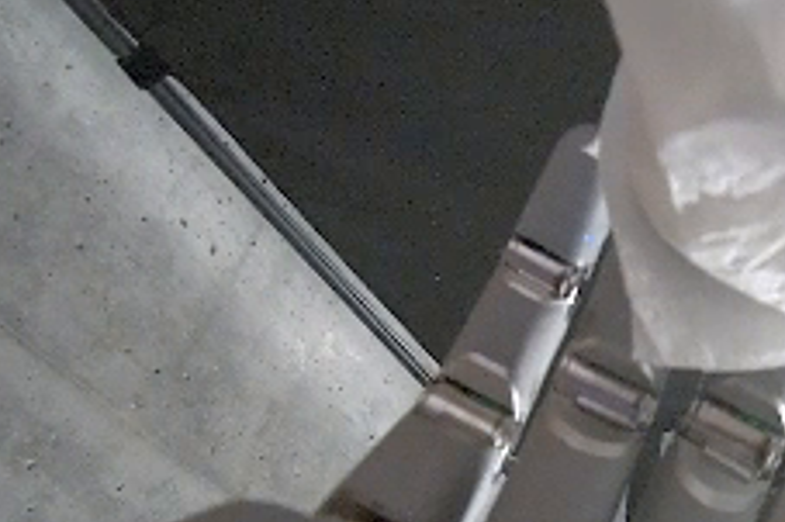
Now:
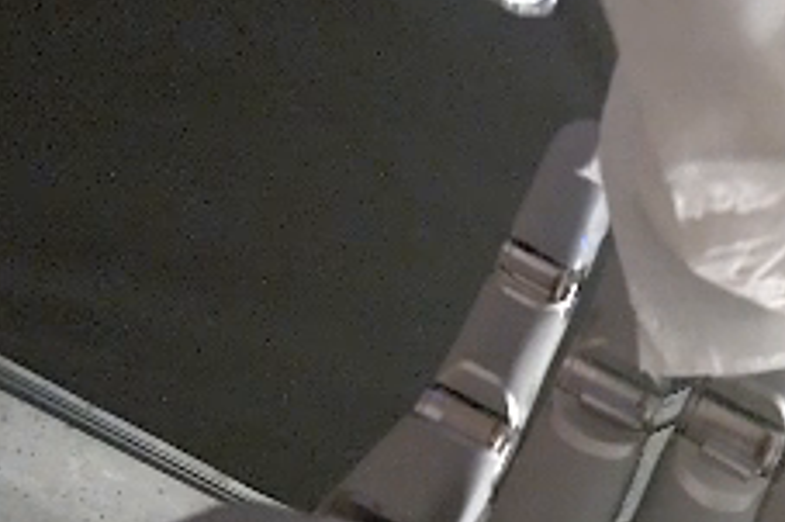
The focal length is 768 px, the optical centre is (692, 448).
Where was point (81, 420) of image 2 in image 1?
[345, 291]
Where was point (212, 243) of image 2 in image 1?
[509, 158]
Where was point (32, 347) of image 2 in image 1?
[328, 221]
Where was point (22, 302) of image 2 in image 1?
[335, 178]
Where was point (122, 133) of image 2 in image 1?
[470, 42]
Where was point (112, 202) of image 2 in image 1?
[439, 103]
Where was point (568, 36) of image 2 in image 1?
out of view
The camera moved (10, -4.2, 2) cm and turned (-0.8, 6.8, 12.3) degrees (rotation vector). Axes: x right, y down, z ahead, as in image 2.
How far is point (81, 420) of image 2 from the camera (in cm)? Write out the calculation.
Same point in image 1: (345, 291)
Lens distortion: small, but non-square pixels can throw off triangulation
Depth by eye ~ 72.3 cm
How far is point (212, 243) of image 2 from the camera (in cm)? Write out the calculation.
Same point in image 1: (509, 158)
Lens distortion: small, but non-square pixels can throw off triangulation
Depth by eye ~ 60.6 cm
